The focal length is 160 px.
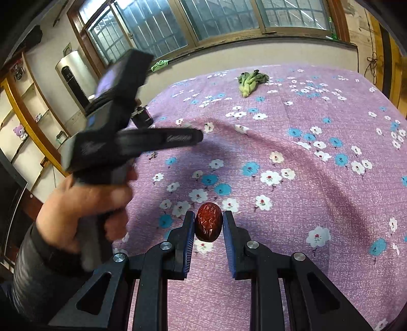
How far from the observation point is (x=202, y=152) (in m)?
0.26

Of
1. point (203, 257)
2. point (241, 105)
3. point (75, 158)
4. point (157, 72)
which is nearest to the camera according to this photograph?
point (75, 158)

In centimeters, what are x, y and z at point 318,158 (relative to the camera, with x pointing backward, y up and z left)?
(-14.8, 1.9, -12.7)

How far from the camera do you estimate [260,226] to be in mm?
151

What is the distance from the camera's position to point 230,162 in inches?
8.77

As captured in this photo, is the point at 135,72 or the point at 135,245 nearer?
the point at 135,72

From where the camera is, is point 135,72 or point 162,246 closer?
point 162,246

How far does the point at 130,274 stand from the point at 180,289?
99 mm

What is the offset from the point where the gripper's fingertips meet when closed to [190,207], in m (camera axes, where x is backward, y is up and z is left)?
(-0.069, -0.004, 0.024)

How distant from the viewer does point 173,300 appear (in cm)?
12.5

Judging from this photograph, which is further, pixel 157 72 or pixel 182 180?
pixel 157 72

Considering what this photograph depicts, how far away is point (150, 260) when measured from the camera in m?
0.07

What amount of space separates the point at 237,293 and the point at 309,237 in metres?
0.09

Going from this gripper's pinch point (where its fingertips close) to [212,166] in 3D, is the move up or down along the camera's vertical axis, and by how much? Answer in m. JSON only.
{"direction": "up", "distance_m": 0.050}

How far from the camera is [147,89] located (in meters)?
1.46

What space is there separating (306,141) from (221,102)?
23.2 centimetres

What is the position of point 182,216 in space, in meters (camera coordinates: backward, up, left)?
(-0.192, -0.052, 0.032)

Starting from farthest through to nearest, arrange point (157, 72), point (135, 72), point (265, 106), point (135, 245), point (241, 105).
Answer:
point (157, 72) > point (241, 105) > point (265, 106) > point (135, 245) > point (135, 72)

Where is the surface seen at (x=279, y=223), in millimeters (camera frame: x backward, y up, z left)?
(-146, -50, -76)

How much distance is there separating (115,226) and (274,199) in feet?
0.55

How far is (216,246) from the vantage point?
0.15 metres

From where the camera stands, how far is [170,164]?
0.885 ft

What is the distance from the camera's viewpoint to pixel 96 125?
91 mm

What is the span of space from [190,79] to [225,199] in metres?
0.66

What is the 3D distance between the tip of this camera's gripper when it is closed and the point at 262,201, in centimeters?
7.3

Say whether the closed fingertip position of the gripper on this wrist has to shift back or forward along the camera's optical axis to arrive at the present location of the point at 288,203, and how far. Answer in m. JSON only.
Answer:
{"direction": "forward", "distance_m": 0.026}

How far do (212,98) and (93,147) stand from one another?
390 mm
